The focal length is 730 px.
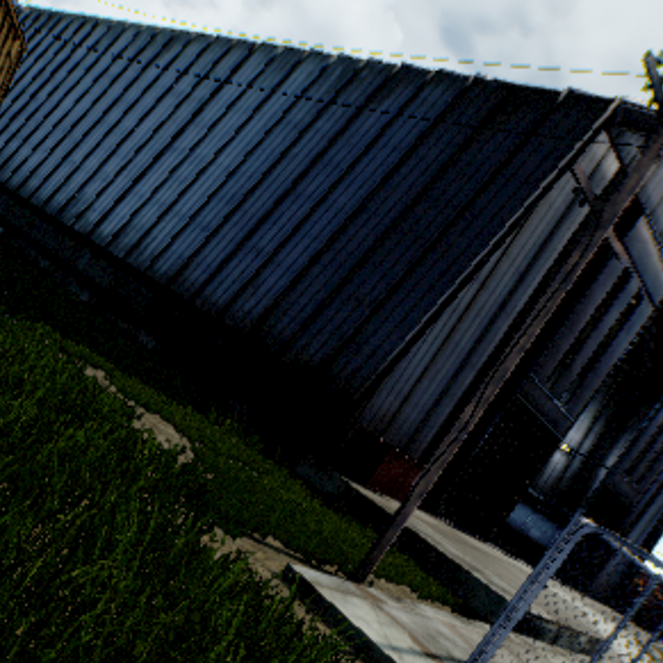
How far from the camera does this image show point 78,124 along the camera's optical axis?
1288 inches

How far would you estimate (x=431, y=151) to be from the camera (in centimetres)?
2160

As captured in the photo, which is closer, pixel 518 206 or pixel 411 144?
pixel 518 206

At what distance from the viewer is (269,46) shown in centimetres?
2895

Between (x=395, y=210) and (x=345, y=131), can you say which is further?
(x=345, y=131)

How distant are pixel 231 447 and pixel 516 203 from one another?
965 centimetres

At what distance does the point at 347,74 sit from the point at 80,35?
19316 mm

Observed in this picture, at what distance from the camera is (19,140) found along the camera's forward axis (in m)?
34.7

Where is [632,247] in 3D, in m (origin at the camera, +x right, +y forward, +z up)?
(8.57, 23.64, 2.16)

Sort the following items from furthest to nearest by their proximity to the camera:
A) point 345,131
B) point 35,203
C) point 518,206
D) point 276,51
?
point 35,203, point 276,51, point 345,131, point 518,206

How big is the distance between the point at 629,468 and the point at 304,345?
61.8 feet

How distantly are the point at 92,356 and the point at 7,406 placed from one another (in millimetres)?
7816

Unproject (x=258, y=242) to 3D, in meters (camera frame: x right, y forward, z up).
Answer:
(-2.29, 22.47, 2.48)

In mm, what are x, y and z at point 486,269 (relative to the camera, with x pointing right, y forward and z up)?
(3712, 19519, 1333)

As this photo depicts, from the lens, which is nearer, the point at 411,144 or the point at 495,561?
the point at 495,561

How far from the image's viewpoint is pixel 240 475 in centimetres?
1166

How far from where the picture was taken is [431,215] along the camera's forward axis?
791 inches

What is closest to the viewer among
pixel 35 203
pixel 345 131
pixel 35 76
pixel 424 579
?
pixel 424 579

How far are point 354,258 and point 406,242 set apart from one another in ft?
4.65

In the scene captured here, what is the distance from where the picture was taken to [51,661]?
2.87m

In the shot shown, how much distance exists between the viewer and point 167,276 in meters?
23.4

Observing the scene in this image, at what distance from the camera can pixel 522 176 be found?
19603 millimetres

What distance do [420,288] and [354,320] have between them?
5.74 ft
